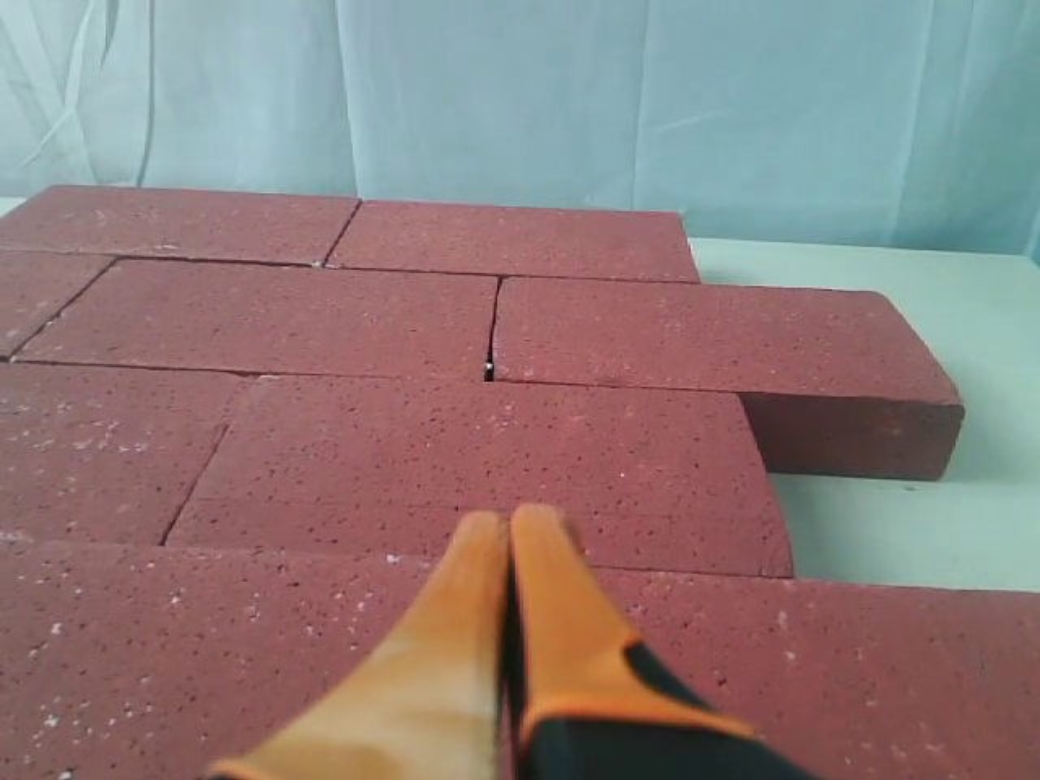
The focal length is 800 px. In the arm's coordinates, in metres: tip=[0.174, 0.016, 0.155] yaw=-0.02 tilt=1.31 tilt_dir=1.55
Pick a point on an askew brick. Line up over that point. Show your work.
Askew brick: at (174, 316)
Spot straight below the gripper: below the picture
Error right in the picture ≈ -0.185 m
Error up in the picture ≈ 0.298 m
Picture right, in the arm's axes = (cos(yaw), sin(yaw)) = (cos(-0.02), sin(-0.02)) = (1.000, -0.020)
Picture up, in the arm's axes = (-sin(yaw), cos(yaw)) = (0.020, 1.000)
Move = error right × picture right + error up × picture up = -0.185 × (1.000, -0.020) + 0.298 × (0.020, 1.000) = (-0.179, 0.302) m
Target = tip + move = (0.174, 0.016) + (-0.179, 0.302) = (-0.005, 0.318) m
Length of the move = √((-0.179)² + 0.302²) = 0.351 m
Lined up before the move (within 0.02 m)? 0.351 ≥ 0.02, so no
